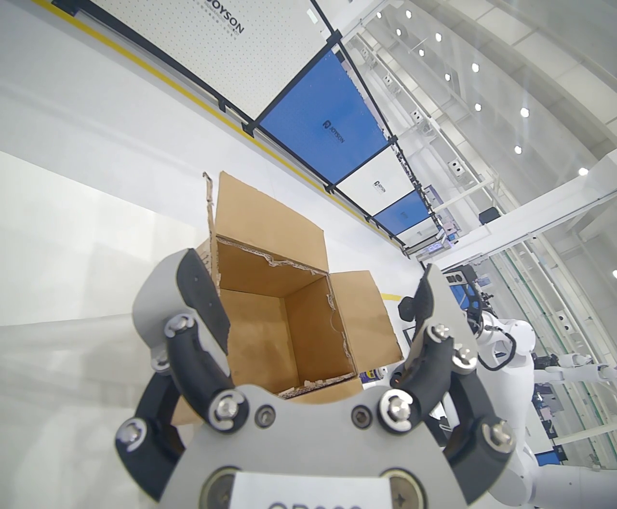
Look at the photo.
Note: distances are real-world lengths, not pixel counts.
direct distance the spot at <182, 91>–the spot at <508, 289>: 7.5 m
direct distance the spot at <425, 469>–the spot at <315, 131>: 2.9 m
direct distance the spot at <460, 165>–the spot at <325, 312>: 6.7 m
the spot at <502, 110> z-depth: 4.7 m
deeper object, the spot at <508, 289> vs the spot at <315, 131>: the spot at <508, 289>
